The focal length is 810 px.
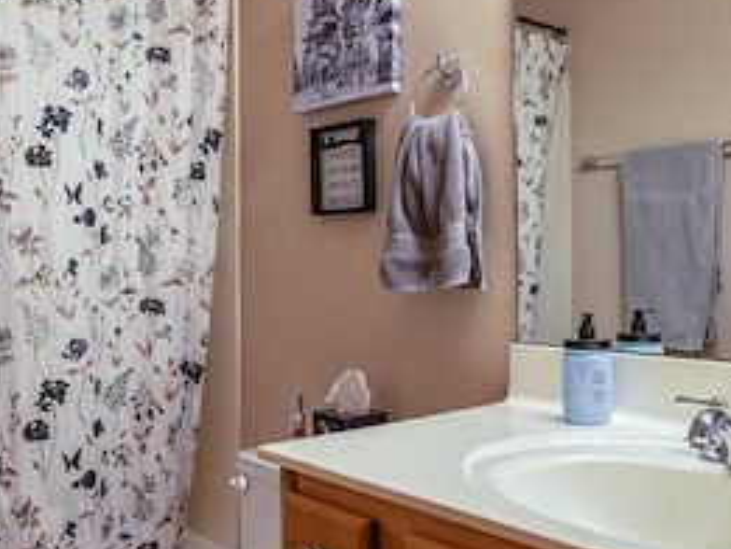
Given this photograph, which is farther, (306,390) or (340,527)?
(306,390)

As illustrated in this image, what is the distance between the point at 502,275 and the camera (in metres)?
1.43

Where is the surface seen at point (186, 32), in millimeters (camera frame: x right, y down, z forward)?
(-441, -602, 2023)

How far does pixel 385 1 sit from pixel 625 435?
37.6 inches

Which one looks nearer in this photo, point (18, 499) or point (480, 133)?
point (480, 133)

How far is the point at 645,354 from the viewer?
120cm

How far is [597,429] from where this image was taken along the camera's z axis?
1165 mm

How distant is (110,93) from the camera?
75.7 inches

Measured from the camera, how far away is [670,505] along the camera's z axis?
38.5 inches

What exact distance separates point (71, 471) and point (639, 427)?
52.2 inches

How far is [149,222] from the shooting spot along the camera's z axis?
1997 mm

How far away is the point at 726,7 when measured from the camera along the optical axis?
115cm

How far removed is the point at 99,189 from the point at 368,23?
75cm

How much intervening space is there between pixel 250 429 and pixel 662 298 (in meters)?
1.19

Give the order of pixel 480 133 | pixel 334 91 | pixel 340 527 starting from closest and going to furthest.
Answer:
pixel 340 527 → pixel 480 133 → pixel 334 91

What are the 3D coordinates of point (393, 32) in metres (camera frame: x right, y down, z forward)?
(0.06, -0.48, 1.59)

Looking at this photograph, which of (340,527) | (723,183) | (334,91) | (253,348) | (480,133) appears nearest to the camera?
(340,527)

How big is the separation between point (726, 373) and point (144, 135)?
4.69 ft

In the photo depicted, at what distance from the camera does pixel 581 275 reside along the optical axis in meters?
1.33

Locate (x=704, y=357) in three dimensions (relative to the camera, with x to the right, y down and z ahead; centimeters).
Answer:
(49, 12, 115)

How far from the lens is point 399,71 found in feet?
5.22

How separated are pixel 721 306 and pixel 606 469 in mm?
312

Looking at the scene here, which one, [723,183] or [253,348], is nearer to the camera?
[723,183]
